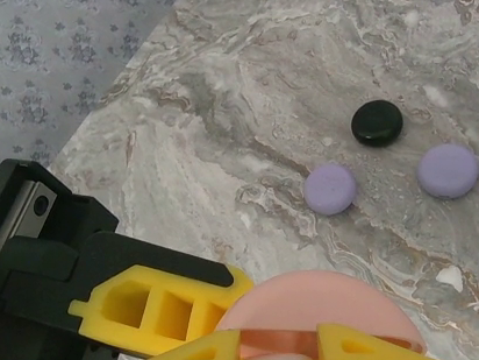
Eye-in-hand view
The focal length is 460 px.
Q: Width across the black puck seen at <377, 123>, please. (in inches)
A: 1.9 inches
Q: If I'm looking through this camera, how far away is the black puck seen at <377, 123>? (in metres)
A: 0.434 metres
